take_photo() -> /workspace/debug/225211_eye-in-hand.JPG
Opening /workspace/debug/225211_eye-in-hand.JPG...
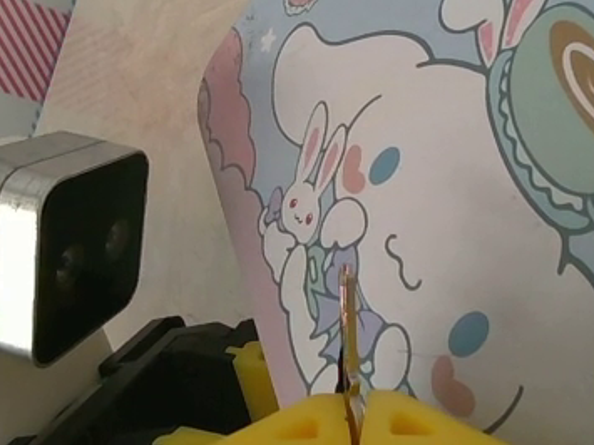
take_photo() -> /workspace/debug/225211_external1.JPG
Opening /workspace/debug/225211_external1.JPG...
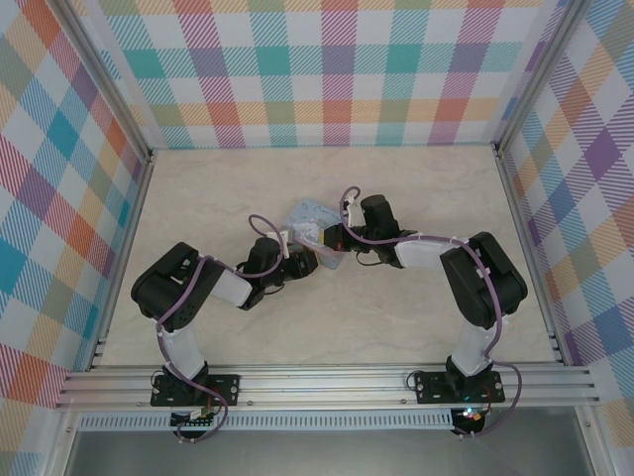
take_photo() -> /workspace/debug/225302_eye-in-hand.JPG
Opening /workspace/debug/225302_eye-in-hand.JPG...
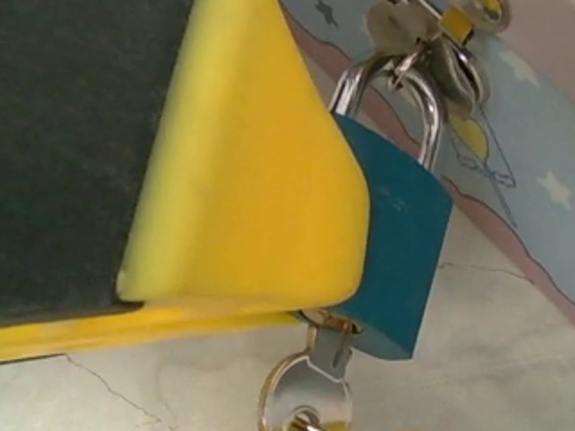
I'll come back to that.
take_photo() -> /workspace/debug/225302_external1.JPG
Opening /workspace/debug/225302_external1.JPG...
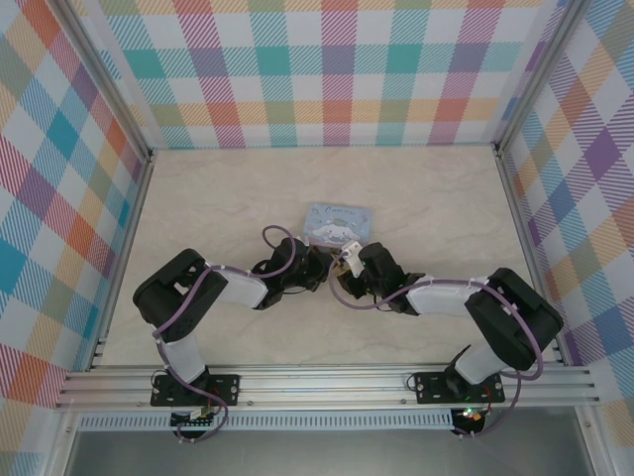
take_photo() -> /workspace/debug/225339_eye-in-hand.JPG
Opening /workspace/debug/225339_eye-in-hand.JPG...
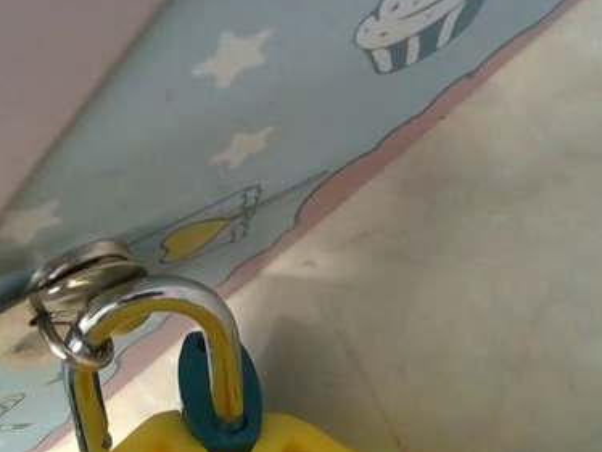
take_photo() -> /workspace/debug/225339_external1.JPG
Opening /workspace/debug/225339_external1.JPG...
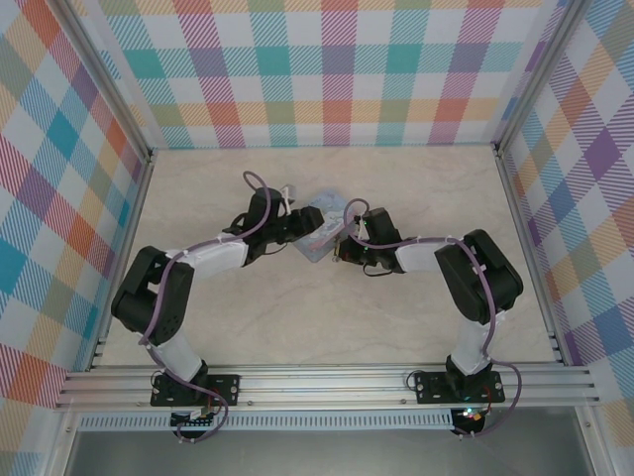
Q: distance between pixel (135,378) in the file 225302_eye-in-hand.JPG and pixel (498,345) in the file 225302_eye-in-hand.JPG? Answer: Around 66 millimeters, point to point.
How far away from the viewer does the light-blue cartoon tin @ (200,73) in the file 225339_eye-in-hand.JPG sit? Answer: The depth is 53 millimeters.
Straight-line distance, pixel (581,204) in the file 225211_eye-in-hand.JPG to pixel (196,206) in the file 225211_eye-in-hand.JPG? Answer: It's about 258 millimeters.
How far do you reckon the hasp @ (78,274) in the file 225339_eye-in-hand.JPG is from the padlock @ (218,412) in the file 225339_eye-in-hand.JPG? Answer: Approximately 31 millimeters.
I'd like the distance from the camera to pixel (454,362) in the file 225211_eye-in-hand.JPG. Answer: About 96 millimeters.
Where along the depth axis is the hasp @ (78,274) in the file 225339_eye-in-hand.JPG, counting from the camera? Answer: Its depth is about 65 millimeters.
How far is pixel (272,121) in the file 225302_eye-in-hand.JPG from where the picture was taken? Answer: I'd say 62 millimeters.
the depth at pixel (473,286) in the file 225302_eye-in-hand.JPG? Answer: I'd estimate 131 millimeters.
